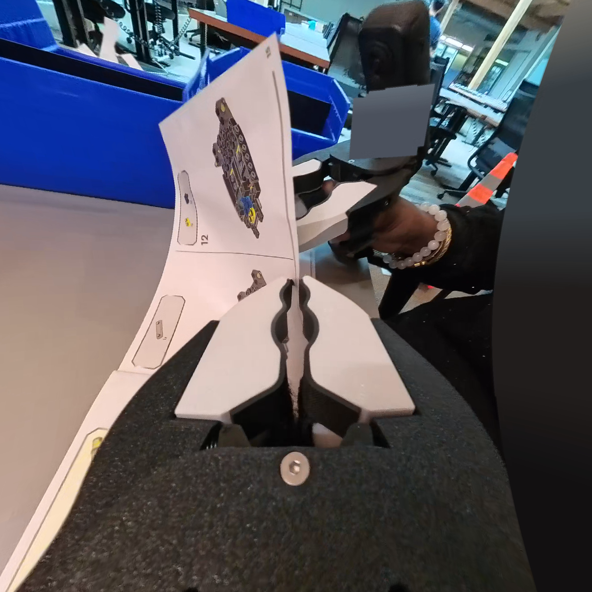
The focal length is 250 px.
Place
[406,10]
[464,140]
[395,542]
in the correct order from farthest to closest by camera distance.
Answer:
1. [464,140]
2. [406,10]
3. [395,542]

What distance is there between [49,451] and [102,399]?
0.028m

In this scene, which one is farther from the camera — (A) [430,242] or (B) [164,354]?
(A) [430,242]

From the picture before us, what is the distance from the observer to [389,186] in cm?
18.6

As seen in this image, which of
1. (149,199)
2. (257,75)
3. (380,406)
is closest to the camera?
(380,406)

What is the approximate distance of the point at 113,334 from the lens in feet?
0.538

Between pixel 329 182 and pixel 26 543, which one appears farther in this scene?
pixel 329 182

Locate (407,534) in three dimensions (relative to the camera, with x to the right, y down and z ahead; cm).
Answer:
(1.9, 4.0, 4.1)

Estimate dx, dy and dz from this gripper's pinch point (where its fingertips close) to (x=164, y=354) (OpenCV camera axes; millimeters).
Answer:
(-85, 47, 18)

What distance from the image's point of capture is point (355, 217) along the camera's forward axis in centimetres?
18.1

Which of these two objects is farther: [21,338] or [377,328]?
[21,338]

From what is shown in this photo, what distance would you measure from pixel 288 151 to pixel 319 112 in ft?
1.584

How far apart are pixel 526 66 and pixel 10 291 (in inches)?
296.43

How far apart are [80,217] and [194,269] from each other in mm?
120

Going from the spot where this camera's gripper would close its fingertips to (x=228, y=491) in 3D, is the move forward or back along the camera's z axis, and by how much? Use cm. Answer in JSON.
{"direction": "back", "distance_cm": 9.8}

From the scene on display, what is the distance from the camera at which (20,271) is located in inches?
6.96

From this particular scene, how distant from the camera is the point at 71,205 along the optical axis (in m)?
0.233

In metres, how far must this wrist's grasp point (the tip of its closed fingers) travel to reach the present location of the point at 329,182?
0.139

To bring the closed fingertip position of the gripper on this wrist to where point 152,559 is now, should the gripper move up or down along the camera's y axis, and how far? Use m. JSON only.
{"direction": "down", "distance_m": 0.050}

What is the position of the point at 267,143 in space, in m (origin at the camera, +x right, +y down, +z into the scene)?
(-0.014, -0.074, 0.121)

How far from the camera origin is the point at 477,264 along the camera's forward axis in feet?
0.972

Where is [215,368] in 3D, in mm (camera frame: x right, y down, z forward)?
(-25, 22, 76)

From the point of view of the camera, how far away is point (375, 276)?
1204mm

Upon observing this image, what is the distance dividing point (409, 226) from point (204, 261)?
0.194 meters

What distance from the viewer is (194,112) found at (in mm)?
145

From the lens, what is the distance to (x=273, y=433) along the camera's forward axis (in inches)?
5.76

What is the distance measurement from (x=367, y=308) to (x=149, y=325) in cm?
18.8
